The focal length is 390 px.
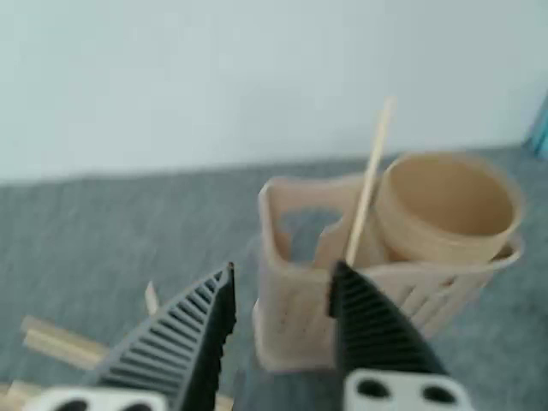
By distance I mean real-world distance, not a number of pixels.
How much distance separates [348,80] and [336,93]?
1.9cm

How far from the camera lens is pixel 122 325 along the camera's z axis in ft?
1.022

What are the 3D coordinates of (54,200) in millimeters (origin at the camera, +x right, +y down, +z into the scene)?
(-209, -1, 388)

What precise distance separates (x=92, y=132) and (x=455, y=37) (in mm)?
405

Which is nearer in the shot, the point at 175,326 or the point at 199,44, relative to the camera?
the point at 175,326

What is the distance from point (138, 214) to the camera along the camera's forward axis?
380 mm

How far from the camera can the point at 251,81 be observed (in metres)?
0.422

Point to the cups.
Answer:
(445, 210)

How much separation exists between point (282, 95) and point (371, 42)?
0.107 meters

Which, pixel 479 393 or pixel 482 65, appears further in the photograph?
pixel 482 65

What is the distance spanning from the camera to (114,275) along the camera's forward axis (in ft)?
1.114

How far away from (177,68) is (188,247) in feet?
0.607

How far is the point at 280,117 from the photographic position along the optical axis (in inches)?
17.94

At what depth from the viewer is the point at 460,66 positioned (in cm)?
44.2

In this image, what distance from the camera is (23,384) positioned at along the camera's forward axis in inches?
11.18

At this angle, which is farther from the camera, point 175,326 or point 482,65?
point 482,65

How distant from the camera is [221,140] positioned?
1.527ft

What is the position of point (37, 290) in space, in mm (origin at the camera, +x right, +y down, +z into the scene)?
(-192, 75, 330)
